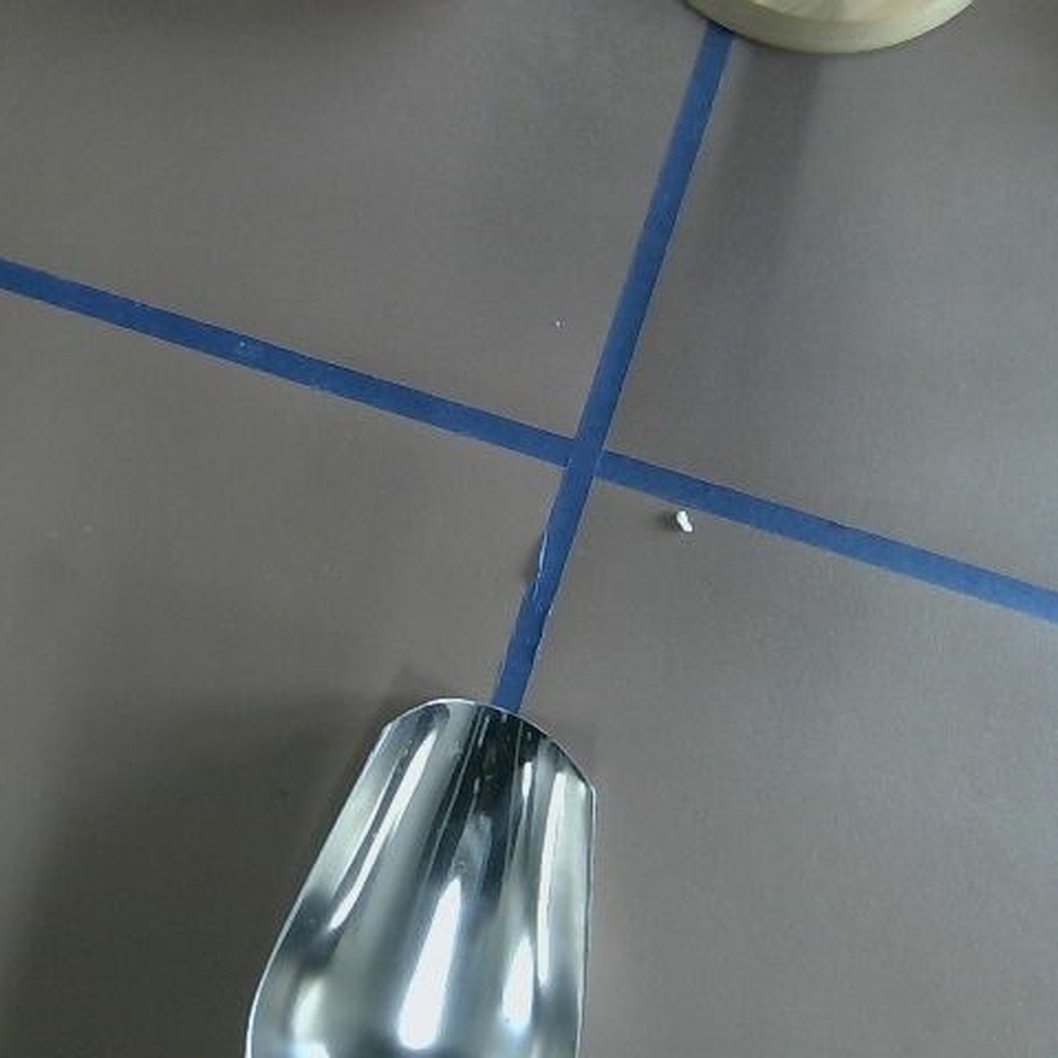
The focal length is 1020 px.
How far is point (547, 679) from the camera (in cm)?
34.2
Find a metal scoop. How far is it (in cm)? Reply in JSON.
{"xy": [430, 942], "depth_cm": 31.2}
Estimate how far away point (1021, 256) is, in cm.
34.8
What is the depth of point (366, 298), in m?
0.35
